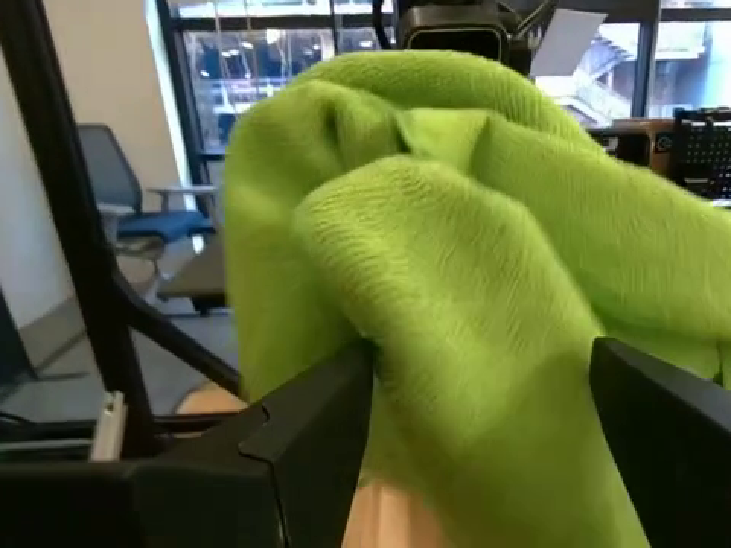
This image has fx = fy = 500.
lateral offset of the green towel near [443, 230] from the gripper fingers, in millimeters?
left: 10 millimetres

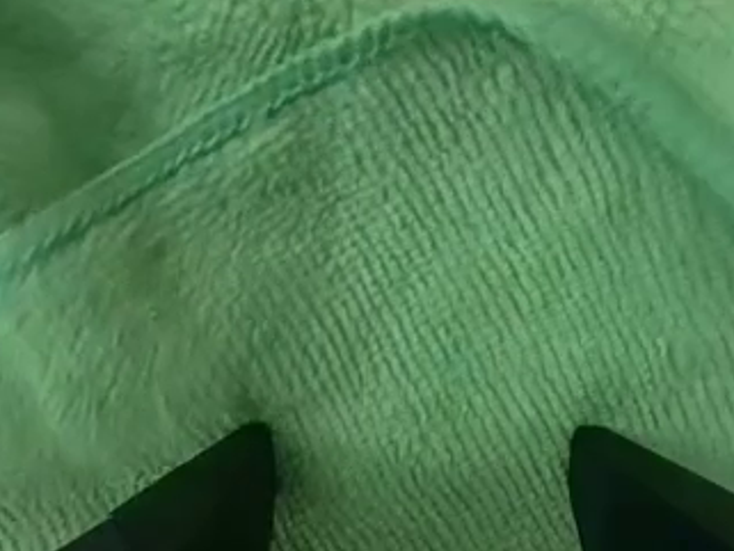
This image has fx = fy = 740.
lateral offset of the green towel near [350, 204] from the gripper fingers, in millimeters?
left: 12 millimetres

